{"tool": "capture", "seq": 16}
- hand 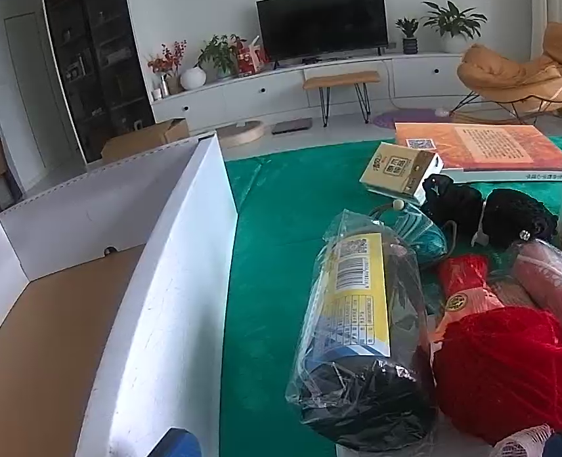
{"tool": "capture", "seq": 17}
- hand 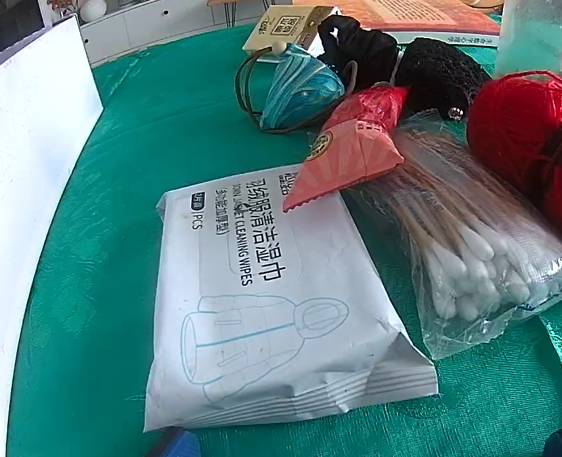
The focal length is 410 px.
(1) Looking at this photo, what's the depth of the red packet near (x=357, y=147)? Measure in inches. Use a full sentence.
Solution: The photo places the red packet near (x=357, y=147) at a depth of 5.4 inches.
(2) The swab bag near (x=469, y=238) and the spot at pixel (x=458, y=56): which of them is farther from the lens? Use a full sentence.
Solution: In this photo, of the swab bag near (x=469, y=238) and the spot at pixel (x=458, y=56), the more distant one is the spot at pixel (x=458, y=56).
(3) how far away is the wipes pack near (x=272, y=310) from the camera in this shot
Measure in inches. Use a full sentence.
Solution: In camera coordinates, the wipes pack near (x=272, y=310) has a depth of 4.6 inches.
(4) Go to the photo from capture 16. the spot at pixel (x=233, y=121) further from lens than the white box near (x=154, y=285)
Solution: Yes.
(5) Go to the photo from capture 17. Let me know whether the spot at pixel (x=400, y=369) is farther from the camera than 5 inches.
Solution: No.
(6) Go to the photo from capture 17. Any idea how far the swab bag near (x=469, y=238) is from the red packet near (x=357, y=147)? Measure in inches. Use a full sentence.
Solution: The segment joining the swab bag near (x=469, y=238) and the red packet near (x=357, y=147) has a length of 1.9 inches.
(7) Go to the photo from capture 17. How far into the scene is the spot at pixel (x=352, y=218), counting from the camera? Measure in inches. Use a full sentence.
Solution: From where the picture was taken, the spot at pixel (x=352, y=218) is about 6.2 inches away.
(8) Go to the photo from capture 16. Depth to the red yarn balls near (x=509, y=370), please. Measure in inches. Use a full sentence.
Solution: The red yarn balls near (x=509, y=370) are at a depth of 4.7 inches.
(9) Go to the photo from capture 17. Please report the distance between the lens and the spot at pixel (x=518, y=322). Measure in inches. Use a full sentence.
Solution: The spot at pixel (x=518, y=322) appears at a camera distance of 4.6 inches.
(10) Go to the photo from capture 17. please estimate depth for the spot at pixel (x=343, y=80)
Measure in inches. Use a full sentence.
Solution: From where the picture was taken, the spot at pixel (x=343, y=80) is about 9.1 inches away.
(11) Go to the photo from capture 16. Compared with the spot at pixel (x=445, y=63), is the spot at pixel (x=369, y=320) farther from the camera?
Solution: No.
